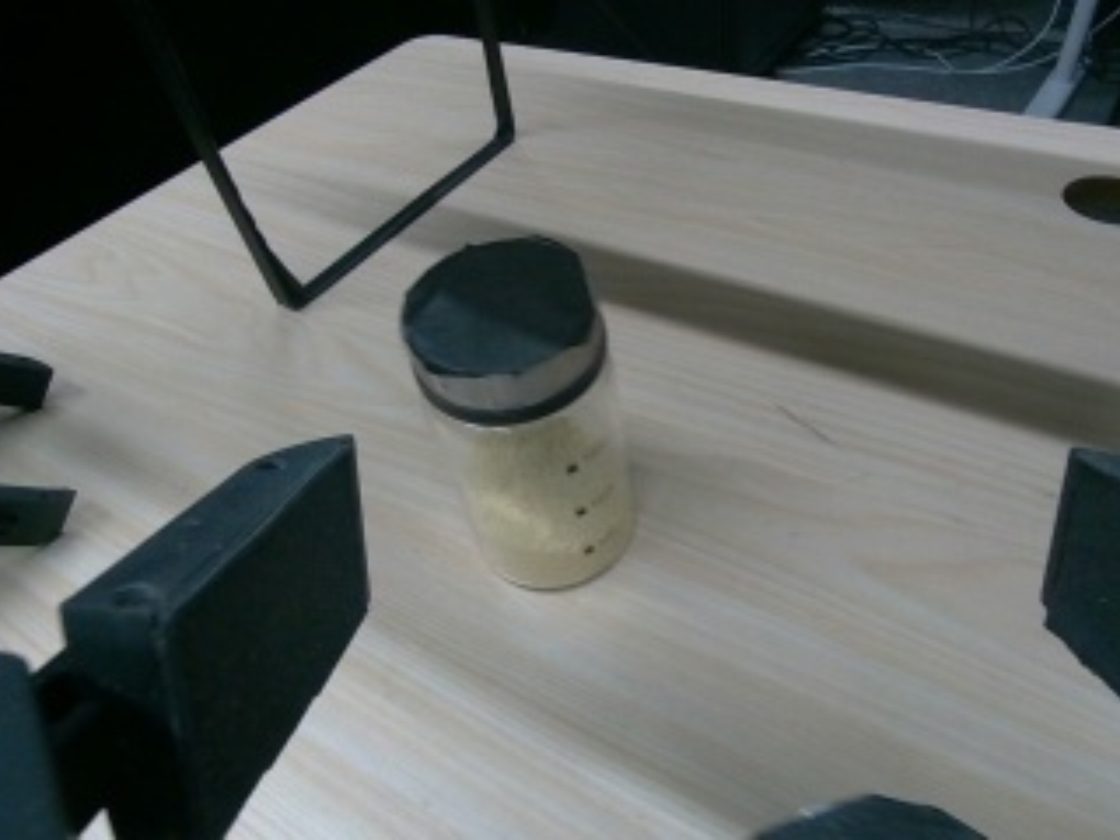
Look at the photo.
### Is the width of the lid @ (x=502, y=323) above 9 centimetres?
no

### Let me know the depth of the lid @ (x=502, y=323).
around 19.8 centimetres

